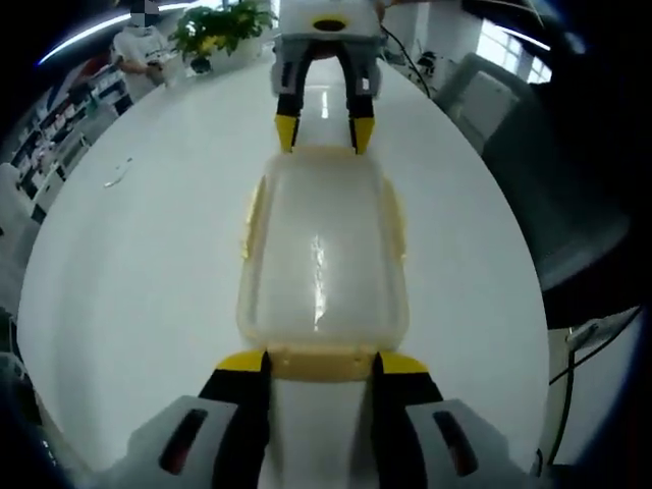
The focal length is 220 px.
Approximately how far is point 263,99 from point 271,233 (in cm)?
30.4

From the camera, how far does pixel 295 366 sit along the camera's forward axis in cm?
10.9

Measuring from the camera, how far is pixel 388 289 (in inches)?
5.30

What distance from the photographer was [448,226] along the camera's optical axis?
171 mm

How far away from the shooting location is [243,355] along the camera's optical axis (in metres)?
0.097

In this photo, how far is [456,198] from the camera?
0.619 ft

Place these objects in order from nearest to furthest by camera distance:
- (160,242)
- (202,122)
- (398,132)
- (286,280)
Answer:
(286,280) < (160,242) < (398,132) < (202,122)

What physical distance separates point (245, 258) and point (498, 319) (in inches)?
8.33

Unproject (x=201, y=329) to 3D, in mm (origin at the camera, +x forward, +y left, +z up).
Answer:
(128, 87, -55)

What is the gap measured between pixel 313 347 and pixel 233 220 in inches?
4.80

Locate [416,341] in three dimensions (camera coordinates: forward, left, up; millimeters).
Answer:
(126, -62, -61)

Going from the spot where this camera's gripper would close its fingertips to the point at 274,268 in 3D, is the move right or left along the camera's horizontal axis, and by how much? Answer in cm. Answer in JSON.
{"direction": "left", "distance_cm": 3.0}

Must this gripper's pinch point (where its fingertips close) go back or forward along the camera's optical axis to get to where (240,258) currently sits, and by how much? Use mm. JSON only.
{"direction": "forward", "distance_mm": 30}

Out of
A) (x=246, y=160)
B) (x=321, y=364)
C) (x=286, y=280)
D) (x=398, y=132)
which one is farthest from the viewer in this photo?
(x=398, y=132)

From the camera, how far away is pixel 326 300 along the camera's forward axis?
129mm

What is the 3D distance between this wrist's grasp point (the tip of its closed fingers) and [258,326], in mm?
38

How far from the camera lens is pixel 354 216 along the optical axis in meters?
0.160

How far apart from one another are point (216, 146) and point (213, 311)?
0.210 meters

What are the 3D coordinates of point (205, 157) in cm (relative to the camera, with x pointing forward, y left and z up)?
(21.9, 14.6, 11.7)

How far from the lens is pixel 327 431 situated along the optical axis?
99 millimetres

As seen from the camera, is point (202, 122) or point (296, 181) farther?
point (202, 122)

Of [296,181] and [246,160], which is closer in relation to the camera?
[296,181]

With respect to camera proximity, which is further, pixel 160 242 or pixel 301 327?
pixel 160 242

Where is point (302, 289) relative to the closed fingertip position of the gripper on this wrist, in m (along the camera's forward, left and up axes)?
(0.008, 0.011, 0.027)

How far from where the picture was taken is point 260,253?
0.147 metres

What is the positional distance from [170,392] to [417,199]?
0.872 feet

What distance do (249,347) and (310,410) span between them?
0.056 metres
